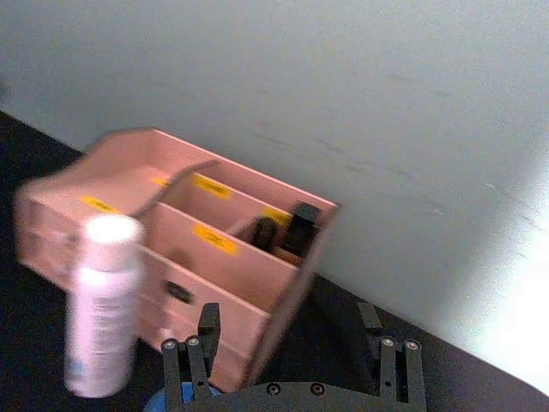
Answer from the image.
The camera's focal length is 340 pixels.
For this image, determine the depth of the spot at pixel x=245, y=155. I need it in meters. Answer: 0.513 meters
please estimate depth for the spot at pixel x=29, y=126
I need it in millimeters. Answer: 704 millimeters
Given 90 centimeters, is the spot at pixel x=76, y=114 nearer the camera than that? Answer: Yes
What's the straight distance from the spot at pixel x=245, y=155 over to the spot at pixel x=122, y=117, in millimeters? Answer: 255 millimeters
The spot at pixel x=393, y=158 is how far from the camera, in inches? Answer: 16.8 inches
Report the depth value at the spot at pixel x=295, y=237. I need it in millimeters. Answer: 321 millimeters
